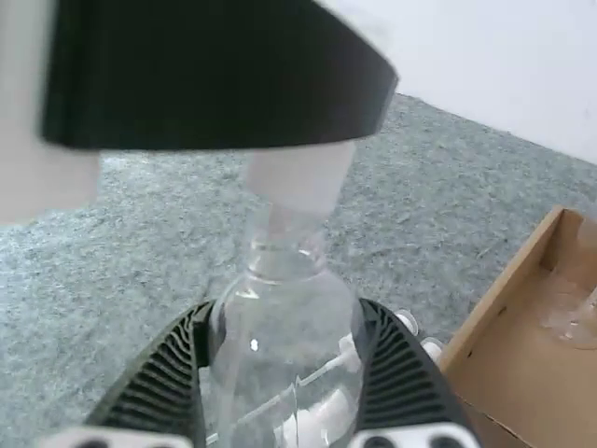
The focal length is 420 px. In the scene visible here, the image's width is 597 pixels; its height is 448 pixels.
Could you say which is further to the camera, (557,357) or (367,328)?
(557,357)

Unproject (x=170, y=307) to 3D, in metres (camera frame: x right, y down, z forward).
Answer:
(-0.081, 0.049, 0.248)

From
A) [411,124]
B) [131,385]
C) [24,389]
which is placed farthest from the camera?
[411,124]

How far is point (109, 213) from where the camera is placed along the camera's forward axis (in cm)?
30.1

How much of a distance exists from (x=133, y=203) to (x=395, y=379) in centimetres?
26.8

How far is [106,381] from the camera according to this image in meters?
0.219

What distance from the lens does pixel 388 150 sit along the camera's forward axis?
36.4cm

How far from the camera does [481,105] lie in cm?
40.6

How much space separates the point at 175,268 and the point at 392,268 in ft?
0.460

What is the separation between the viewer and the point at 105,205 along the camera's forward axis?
0.307 m

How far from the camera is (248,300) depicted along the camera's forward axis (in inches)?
4.46

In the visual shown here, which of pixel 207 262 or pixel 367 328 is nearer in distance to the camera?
pixel 367 328

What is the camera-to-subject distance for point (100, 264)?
0.892 ft

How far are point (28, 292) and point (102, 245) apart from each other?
0.164 ft

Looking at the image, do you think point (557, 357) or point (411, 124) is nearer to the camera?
point (557, 357)

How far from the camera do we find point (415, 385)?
8.7cm

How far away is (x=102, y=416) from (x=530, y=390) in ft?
0.734

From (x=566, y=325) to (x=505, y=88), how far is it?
9.01 inches

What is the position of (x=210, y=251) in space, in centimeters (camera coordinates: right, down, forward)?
(-6.4, 1.8, 27.9)

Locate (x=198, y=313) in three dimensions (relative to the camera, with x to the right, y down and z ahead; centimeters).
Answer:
(-3.0, 2.4, 11.6)

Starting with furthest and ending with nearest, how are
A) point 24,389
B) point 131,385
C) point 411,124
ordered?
point 411,124 > point 24,389 > point 131,385

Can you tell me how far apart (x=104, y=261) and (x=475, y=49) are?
0.356m

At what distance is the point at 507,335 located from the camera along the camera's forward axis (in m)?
0.249
